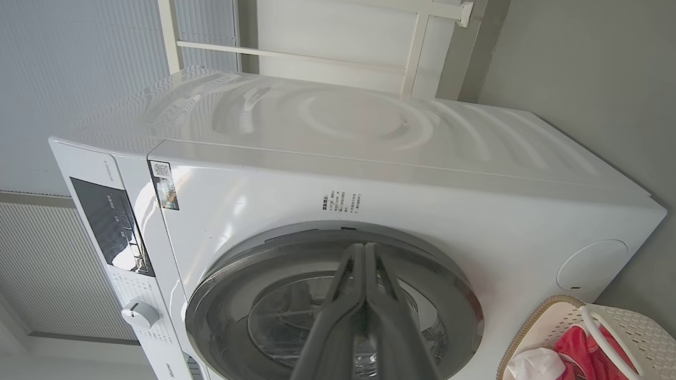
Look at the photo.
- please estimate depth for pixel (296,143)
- About 0.460 m.
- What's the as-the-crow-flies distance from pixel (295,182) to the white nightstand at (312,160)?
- Not found.
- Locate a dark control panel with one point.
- (110,225)
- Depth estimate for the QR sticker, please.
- About 0.393 m.
